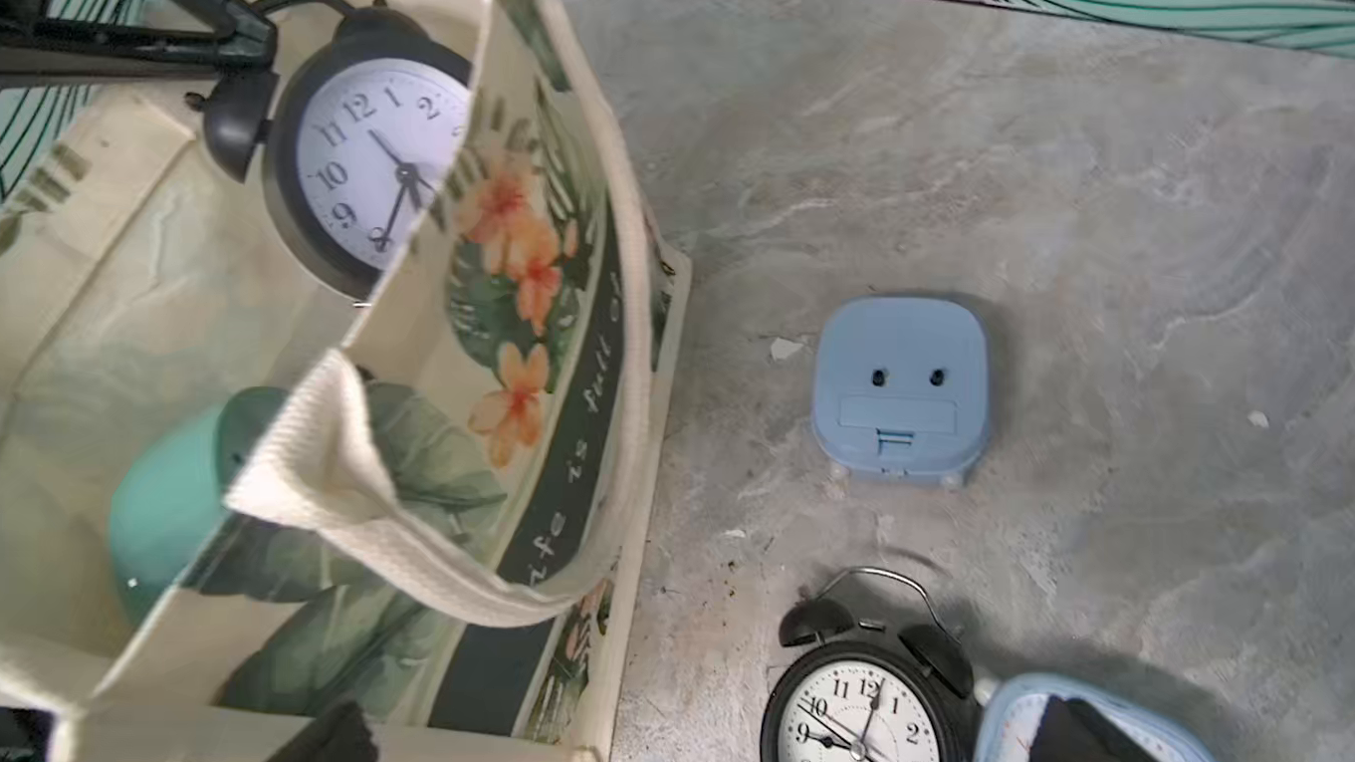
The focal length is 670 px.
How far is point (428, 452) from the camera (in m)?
0.188
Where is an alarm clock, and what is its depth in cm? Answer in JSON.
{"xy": [863, 758], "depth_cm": 28.4}
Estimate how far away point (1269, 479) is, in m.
0.333
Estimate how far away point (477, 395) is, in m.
0.206
